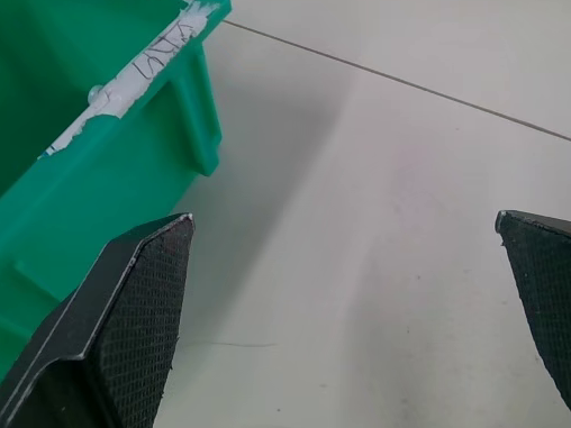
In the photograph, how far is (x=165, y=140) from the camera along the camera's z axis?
0.552ft

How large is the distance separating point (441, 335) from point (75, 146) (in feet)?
0.461

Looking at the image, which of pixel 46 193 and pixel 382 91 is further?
pixel 382 91

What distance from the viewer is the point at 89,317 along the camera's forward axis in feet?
0.200

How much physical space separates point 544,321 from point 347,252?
10.6 cm

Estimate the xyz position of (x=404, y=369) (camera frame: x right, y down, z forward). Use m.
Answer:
(0.043, 0.056, 0.162)

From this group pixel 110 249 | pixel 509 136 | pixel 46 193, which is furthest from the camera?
pixel 509 136

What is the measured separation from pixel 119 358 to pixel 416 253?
14.5 centimetres

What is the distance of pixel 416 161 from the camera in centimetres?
21.1

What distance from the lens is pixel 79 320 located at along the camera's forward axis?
0.061m

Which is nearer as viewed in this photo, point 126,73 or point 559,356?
point 559,356

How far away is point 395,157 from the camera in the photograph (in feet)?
0.697

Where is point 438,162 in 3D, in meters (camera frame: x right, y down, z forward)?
(0.072, -0.024, 0.209)

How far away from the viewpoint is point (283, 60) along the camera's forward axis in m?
0.251

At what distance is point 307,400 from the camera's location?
0.158m

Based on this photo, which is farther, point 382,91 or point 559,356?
point 382,91

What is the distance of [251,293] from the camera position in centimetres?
18.1

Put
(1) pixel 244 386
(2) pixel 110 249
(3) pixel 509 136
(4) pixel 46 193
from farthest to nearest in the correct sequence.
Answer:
(3) pixel 509 136
(1) pixel 244 386
(4) pixel 46 193
(2) pixel 110 249

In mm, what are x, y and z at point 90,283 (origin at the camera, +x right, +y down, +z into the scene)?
(-30, 11, 67)

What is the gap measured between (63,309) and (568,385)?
8.4cm

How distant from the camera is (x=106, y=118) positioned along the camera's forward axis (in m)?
0.132

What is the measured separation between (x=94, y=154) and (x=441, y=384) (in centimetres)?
13.8

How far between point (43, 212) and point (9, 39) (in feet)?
0.491
